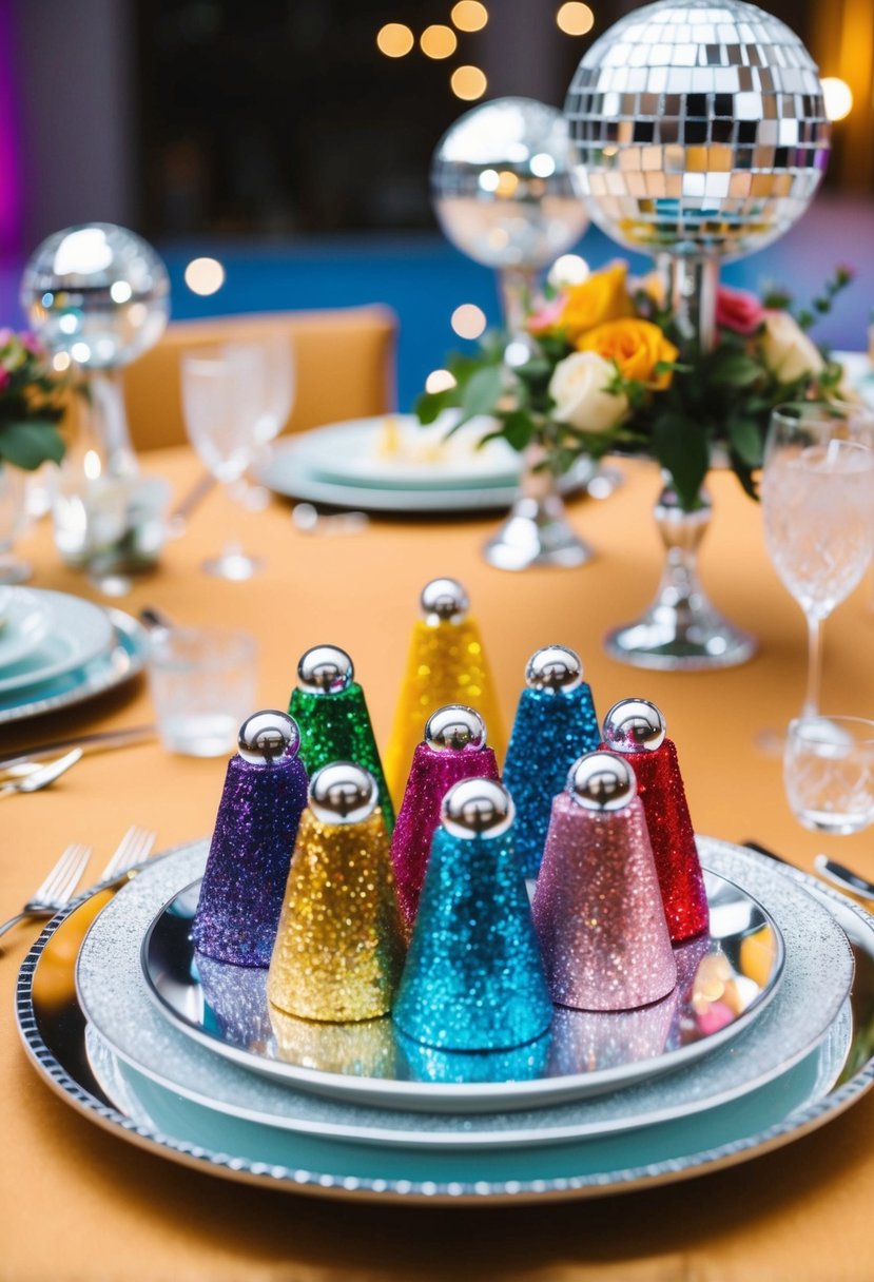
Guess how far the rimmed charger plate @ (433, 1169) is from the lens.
Close to 85.9 cm.
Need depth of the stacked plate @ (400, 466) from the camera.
Maybe 197.9 cm.
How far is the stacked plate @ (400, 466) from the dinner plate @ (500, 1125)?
Best guess: 116.2 cm.
